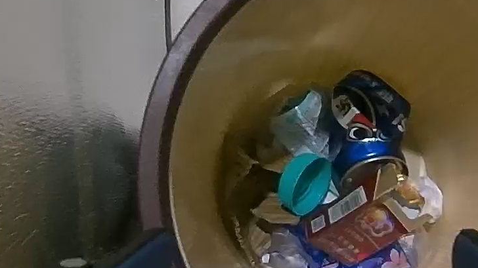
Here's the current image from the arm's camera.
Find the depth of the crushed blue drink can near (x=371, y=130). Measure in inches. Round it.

About 15 inches

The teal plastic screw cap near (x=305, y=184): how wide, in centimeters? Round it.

About 4 centimeters

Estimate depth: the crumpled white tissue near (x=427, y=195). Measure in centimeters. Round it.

About 42 centimeters

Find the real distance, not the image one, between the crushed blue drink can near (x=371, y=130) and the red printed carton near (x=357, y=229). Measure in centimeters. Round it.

About 8 centimeters

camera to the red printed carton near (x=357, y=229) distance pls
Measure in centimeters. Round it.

About 38 centimeters

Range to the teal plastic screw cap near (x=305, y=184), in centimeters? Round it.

About 39 centimeters

